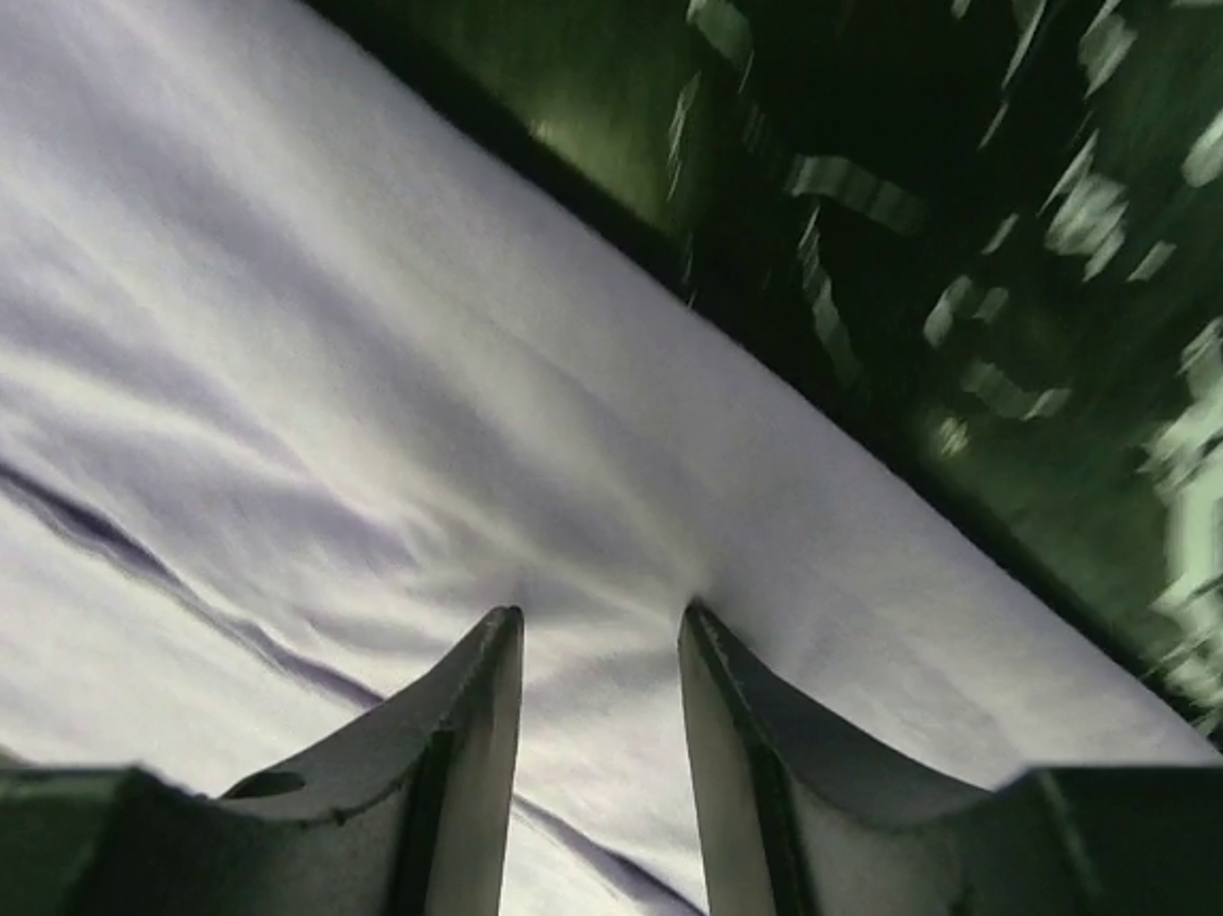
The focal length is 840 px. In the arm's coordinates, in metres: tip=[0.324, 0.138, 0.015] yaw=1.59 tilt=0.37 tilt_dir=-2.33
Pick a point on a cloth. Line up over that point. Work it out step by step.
Cloth: at (290, 393)
Spot straight below the gripper: (599, 629)
Gap right in the picture ≈ -0.048 m
Gap up in the picture ≈ 0.043 m
Picture right, in the arm's axes = (cos(yaw), sin(yaw)) = (cos(1.59), sin(1.59)) = (-0.019, 1.000)
Picture up, in the arm's axes = (-sin(yaw), cos(yaw)) = (-1.000, -0.019)
Move = gap right * picture right + gap up * picture up = -0.048 * (-0.019, 1.000) + 0.043 * (-1.000, -0.019) = (-0.042, -0.049) m
Goal = tip + move = (0.324, 0.138) + (-0.042, -0.049) = (0.282, 0.089) m
Length of the move = sqrt((-0.042)^2 + (-0.049)^2) = 0.065 m
Lined up already (within 0.02 m)? 0.065 >= 0.02, so no
